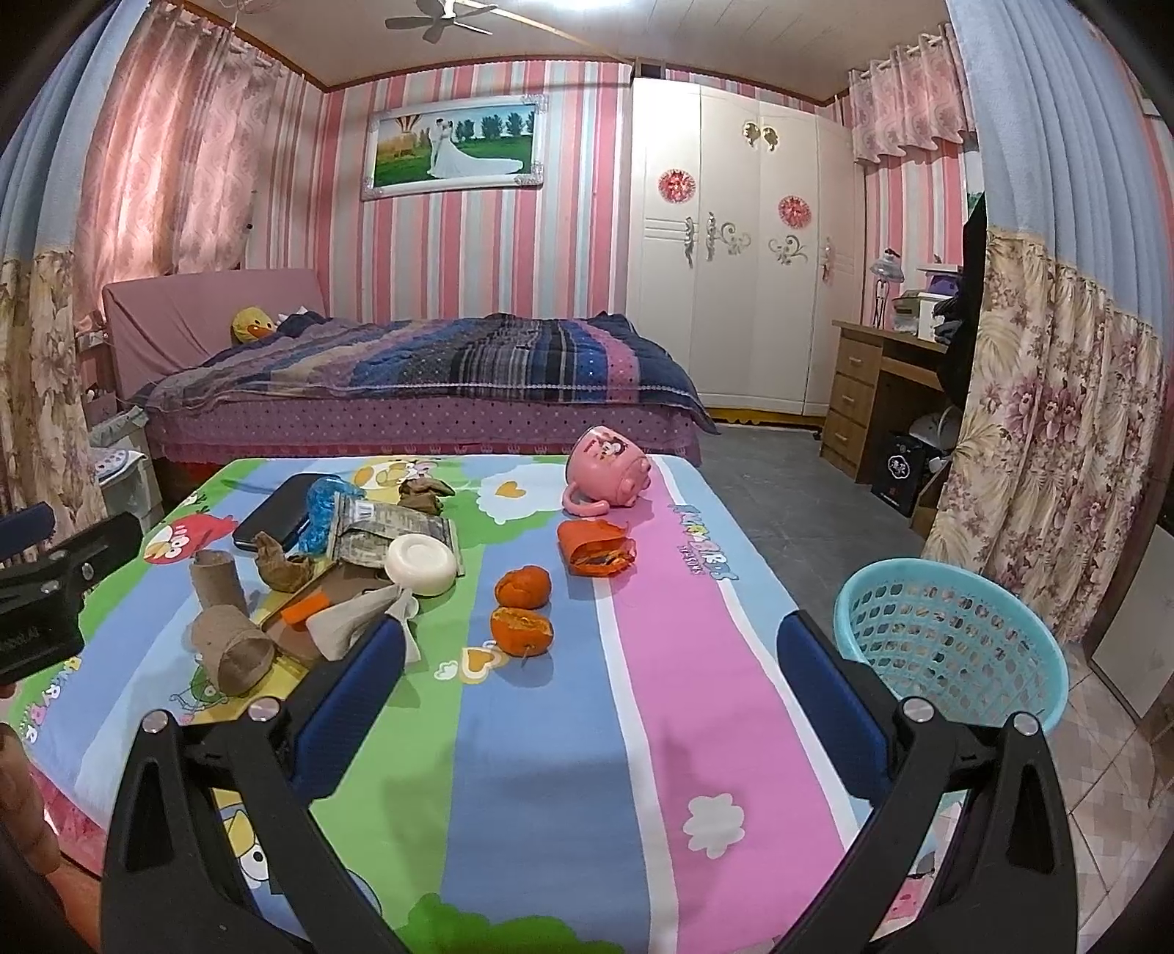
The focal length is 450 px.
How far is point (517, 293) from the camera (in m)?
2.94
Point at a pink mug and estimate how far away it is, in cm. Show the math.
Pixel: (609, 468)
Edge pixels: (568, 458), (636, 497)
Span in the image = sqrt((636 - 568)^2 + (497 - 458)^2) = 78 px
True span: about 8.4 cm
Depth = focal length * true span / span in the image = 450 * 8.4 / 78 = 48.5 cm
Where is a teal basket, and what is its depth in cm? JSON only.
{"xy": [943, 634], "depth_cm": 35.8}
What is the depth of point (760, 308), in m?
2.45
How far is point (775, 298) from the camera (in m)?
2.42
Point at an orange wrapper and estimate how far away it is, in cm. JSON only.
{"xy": [596, 548], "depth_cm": 38.5}
